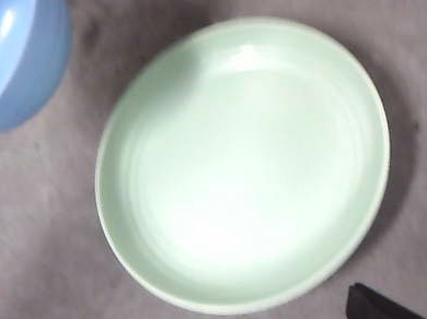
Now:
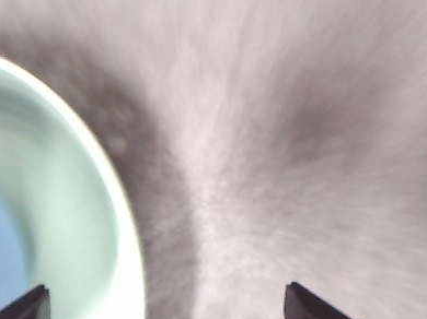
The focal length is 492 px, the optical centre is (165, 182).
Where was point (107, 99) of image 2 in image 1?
out of view
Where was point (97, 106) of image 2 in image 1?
[210, 2]
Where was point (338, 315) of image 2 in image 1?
on the gripper
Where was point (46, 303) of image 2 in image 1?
on the gripper
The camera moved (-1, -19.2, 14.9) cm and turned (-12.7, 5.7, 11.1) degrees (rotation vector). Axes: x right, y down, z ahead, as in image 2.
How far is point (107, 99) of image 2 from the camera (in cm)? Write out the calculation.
In image 1: out of view, so can't triangulate
Estimated depth ≈ 19.6 cm
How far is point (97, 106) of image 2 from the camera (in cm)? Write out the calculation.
In image 1: (210, 2)
Lens distortion: small
Corrected for the turn = (210, 2) rotated by (12.7, -5.7, -11.1) degrees = (112, -135)
Disparity in y = -135 − 106 = -241 px
Pixels from centre = -135 − 182 = -317 px
Depth = (focal length × move down − pixels from centre × move ahead) / disparity = (492 × (-19.2) − (-317) × 14.9) / (-241) = (-9446.4 − (-4723.3)) / (-241) = -4723.1 / (-241) = 19.6 cm
